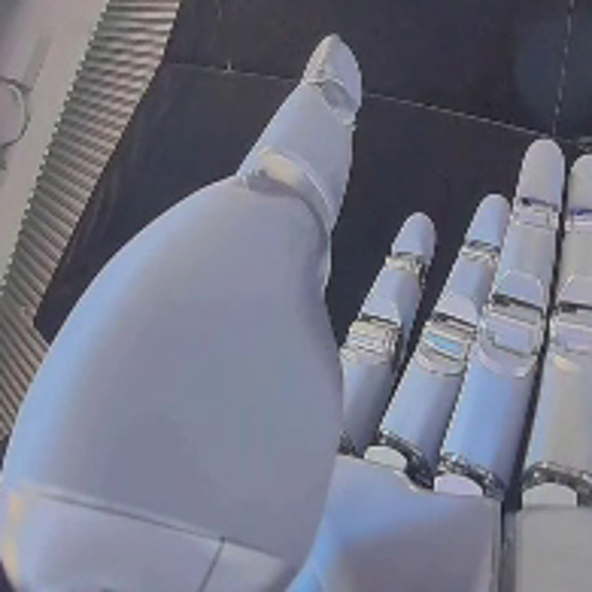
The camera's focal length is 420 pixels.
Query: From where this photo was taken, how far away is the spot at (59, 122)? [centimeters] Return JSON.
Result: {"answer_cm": 132.3}
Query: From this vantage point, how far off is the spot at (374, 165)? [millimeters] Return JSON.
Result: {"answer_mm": 762}
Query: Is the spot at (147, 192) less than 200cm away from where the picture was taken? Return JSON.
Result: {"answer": true}
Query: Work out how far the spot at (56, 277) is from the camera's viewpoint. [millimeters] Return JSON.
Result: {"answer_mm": 1073}
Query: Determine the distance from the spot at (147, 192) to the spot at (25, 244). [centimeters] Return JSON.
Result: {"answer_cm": 69.6}
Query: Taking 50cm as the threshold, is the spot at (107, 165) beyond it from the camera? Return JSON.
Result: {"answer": true}
